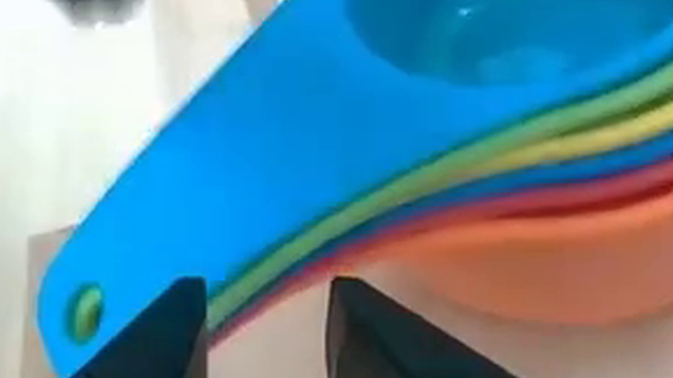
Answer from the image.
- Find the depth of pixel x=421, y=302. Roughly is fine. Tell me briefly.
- Its depth is about 0.17 metres.
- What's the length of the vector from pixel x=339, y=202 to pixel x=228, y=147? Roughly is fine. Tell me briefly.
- Roughly 0.02 metres.
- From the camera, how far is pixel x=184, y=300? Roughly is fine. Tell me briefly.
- I'd estimate 0.09 metres.
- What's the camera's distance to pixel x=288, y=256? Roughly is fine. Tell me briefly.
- I'd estimate 0.11 metres.
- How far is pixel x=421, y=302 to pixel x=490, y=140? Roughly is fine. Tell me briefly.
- The distance is about 0.07 metres.
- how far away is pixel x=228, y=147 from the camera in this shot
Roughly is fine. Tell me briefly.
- The camera is 0.12 metres from pixel x=228, y=147.
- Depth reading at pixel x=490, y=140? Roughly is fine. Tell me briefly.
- Looks like 0.11 metres.
